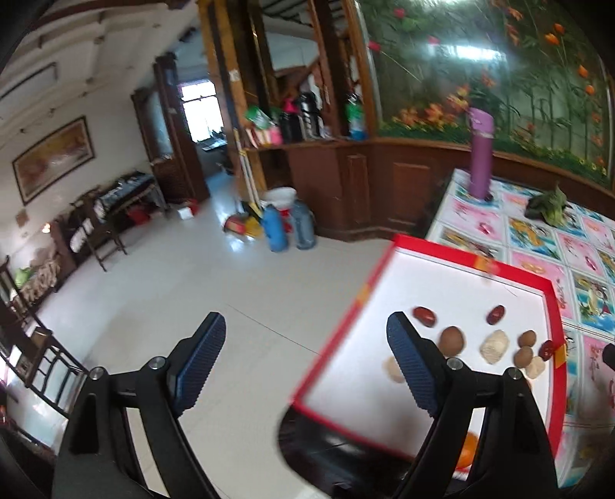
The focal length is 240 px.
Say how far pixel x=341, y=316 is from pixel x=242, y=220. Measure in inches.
55.0
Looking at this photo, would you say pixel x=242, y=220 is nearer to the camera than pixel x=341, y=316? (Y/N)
N
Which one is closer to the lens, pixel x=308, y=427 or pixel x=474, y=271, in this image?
pixel x=308, y=427
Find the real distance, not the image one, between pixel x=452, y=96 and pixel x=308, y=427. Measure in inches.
59.2
